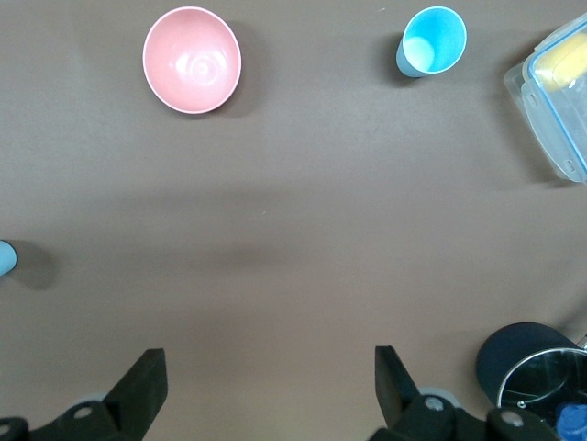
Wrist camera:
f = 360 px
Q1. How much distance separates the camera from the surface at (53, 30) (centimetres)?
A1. ~52.1 centimetres

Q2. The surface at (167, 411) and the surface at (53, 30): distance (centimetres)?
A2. ~65.6 centimetres

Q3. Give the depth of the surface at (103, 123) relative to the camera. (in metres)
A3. ~0.546 metres

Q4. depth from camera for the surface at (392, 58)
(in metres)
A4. ~0.510 metres

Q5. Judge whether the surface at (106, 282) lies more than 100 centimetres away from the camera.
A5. No

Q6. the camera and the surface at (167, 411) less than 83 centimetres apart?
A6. Yes

